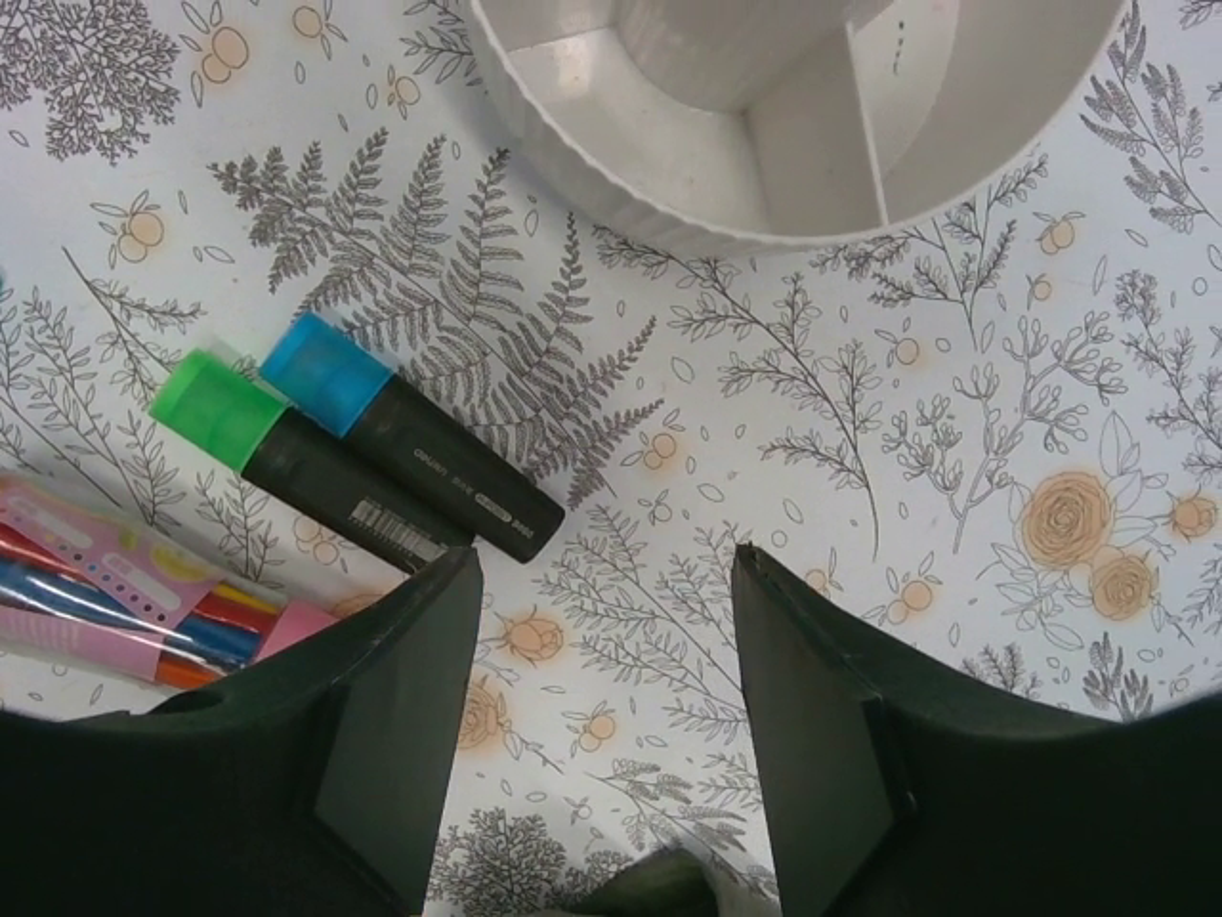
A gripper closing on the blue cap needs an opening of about 3.2 cm.
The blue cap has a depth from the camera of 22.9 cm.
